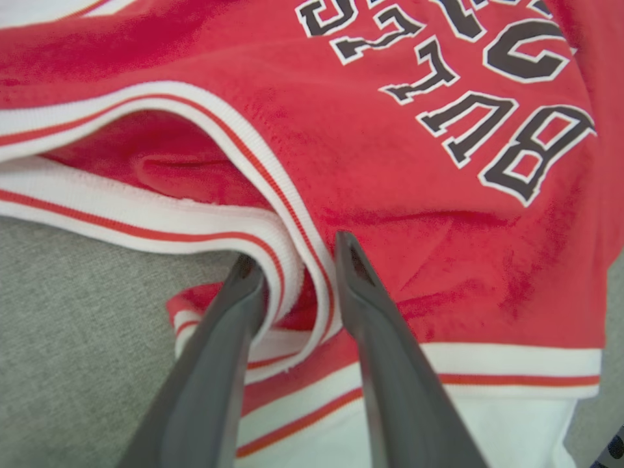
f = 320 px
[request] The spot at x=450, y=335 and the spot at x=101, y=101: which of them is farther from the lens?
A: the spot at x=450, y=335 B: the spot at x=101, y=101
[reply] A
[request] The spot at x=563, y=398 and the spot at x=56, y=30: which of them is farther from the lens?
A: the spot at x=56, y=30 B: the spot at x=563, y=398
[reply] B
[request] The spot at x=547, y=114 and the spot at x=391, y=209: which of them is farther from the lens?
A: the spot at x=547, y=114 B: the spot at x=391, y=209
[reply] A
